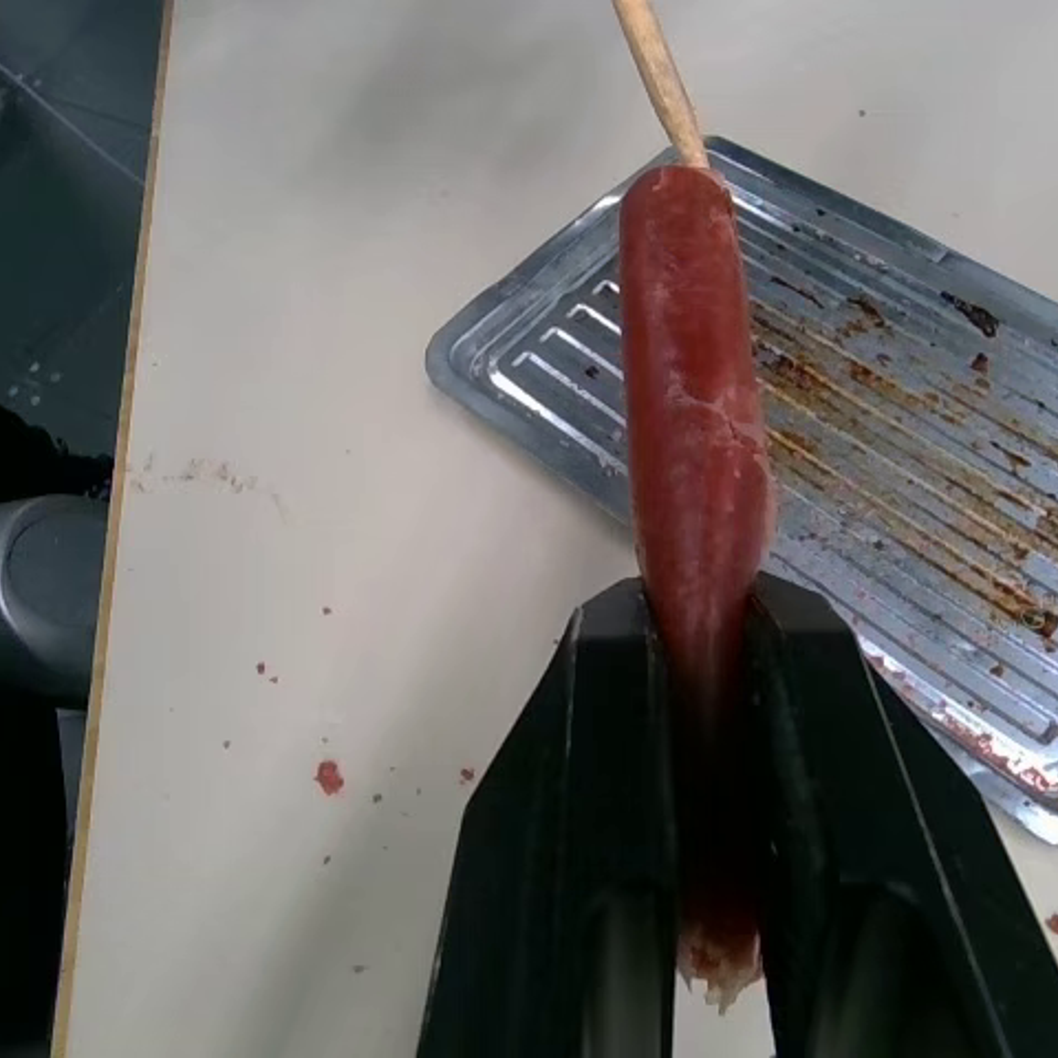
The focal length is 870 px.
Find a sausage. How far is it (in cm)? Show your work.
Location: (699, 474)
Edge pixels: (681, 168), (733, 997)
Size in the image = √((733 - 681)² + (997 - 168)²) = 831 px
True size ≈ 9.2 cm
Depth = focal length × true size / size in the image = 870 × 9.2 / 831 = 9.6 cm
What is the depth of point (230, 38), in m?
0.348
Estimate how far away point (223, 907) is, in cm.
20.7
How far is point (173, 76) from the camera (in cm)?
33.8
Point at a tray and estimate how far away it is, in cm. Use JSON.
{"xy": [1043, 519], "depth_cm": 23.4}
